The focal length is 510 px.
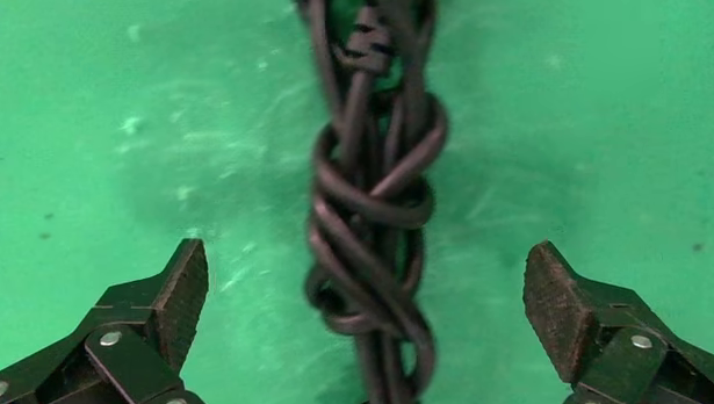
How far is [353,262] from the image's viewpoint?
151mm

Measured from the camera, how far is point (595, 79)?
6.75 inches

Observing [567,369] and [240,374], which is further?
[240,374]

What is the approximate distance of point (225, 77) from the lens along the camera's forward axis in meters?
0.172

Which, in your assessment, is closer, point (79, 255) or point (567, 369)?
point (567, 369)

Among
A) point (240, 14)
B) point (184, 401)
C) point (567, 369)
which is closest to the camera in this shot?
point (184, 401)

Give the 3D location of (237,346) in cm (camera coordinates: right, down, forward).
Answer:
(-4.7, 5.7, 19.4)

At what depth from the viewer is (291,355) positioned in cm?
19.5

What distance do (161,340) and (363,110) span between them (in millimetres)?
82

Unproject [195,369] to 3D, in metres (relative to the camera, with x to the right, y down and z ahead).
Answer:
(-0.065, 0.067, 0.197)

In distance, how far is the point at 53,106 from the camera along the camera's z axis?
17.5 centimetres

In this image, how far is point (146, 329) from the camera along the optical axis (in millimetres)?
111

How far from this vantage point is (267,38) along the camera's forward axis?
169mm

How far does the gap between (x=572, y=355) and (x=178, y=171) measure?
5.46 inches

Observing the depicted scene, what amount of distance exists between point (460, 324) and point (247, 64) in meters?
0.122

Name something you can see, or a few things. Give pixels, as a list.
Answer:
- twisted black cable (372, 214)

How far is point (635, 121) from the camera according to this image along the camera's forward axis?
0.174m

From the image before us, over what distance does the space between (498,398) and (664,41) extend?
14.0cm
